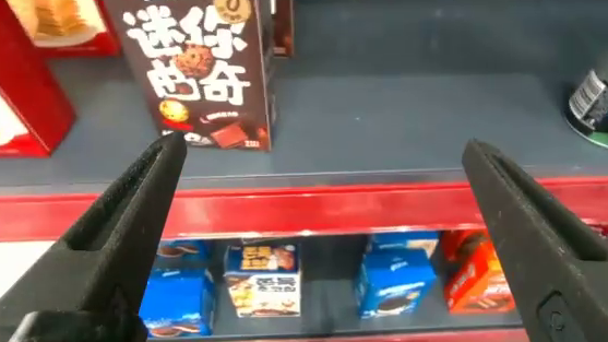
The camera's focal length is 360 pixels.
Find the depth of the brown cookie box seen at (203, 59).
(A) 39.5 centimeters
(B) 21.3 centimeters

(B)

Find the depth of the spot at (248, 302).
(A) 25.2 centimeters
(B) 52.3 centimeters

(B)

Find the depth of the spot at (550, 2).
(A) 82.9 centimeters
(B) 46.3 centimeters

(B)

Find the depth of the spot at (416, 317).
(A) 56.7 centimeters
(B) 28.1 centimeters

(A)

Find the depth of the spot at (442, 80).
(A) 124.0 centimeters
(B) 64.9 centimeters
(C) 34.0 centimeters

(C)

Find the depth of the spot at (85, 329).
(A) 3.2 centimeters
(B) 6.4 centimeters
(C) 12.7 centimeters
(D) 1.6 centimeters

(B)

